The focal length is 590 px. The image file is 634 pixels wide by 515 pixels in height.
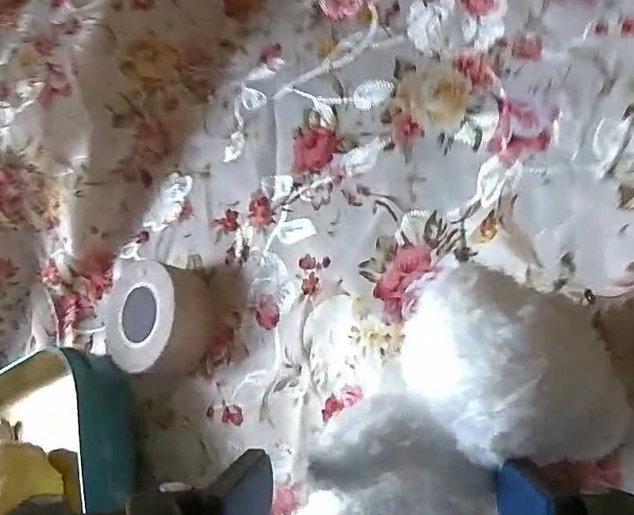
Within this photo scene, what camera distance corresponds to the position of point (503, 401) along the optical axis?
0.115 meters

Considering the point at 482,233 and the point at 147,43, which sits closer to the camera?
the point at 482,233

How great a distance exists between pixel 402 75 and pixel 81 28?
0.581 feet

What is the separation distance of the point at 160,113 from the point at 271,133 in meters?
0.079

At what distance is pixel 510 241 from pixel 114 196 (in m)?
0.205

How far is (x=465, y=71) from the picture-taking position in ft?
0.686

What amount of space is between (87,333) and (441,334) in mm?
226

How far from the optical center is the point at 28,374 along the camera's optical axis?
0.289 m

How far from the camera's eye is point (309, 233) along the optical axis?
0.227 meters

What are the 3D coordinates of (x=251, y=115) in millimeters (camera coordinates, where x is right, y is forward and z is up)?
(-31, 267, 65)

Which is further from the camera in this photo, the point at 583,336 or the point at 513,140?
the point at 513,140

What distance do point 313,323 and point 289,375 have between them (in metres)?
0.022

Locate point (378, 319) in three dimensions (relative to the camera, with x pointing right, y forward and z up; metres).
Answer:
(0.021, 0.203, -0.021)

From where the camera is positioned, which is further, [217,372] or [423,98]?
[217,372]

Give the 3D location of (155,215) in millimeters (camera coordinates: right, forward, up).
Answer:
(-82, 292, 22)

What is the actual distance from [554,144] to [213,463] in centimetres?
17.9

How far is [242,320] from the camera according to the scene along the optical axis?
239 millimetres

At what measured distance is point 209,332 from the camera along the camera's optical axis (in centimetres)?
24.5

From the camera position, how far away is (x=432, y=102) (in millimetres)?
213

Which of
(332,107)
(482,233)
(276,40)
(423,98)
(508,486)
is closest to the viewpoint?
(508,486)

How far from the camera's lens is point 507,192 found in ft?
0.609

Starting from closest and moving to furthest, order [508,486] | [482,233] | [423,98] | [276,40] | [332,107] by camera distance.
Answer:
[508,486] < [482,233] < [423,98] < [332,107] < [276,40]

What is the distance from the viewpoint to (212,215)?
0.265m
